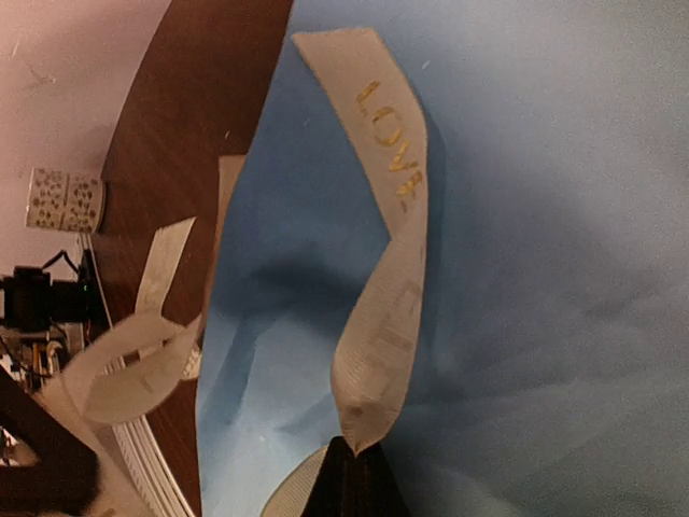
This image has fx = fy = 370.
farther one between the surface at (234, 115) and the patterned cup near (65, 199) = the patterned cup near (65, 199)
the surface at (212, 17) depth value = 292 millimeters
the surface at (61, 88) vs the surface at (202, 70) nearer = the surface at (202, 70)
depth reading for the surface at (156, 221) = 304 millimeters
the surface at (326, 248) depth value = 132 millimeters
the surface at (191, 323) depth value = 248 millimeters
